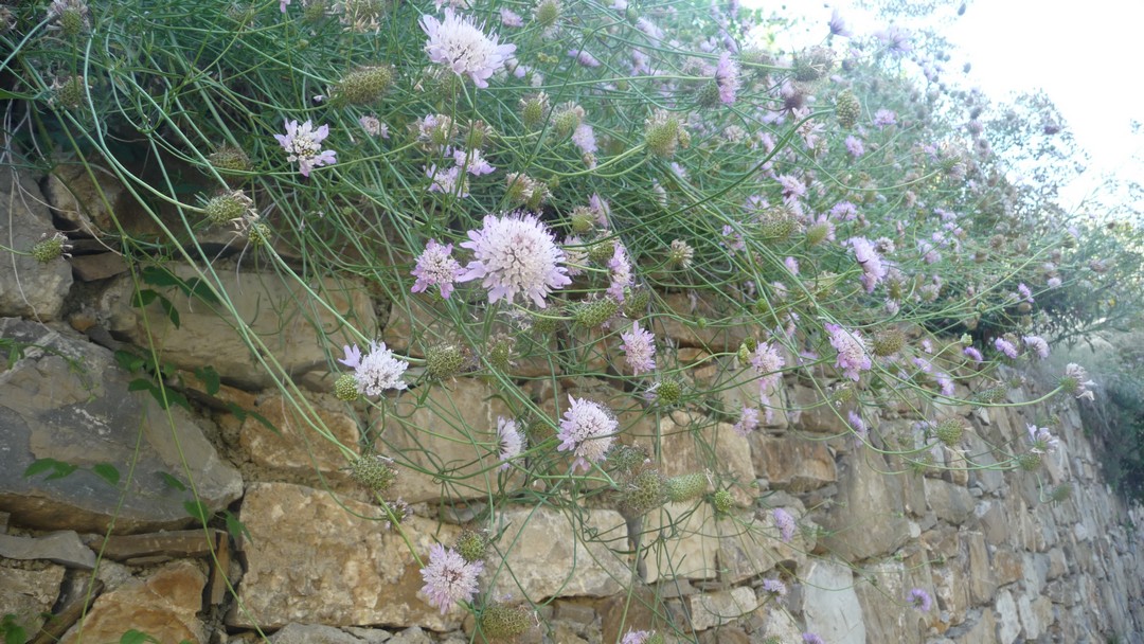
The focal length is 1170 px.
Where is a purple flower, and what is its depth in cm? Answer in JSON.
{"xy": [515, 258], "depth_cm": 39.7}
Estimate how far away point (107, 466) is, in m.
0.415
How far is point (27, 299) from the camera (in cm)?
41.9
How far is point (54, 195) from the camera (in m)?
0.437
